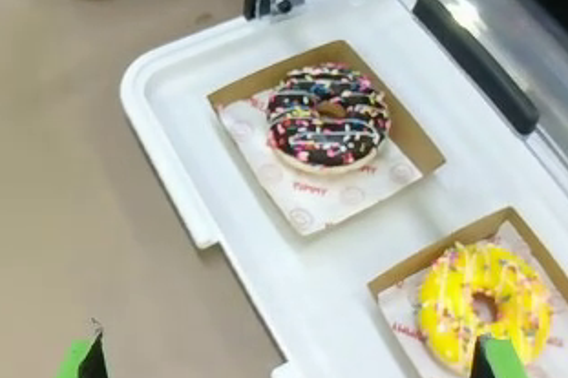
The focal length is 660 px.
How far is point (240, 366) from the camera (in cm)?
43.0
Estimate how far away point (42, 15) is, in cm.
59.2
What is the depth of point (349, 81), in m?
0.50
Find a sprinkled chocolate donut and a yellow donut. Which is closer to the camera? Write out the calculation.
Sprinkled chocolate donut: at (326, 110), depth ~ 49.2 cm
Yellow donut: at (481, 274), depth ~ 42.7 cm
Comparison: 42.7 < 49.2
Closer to the camera: yellow donut
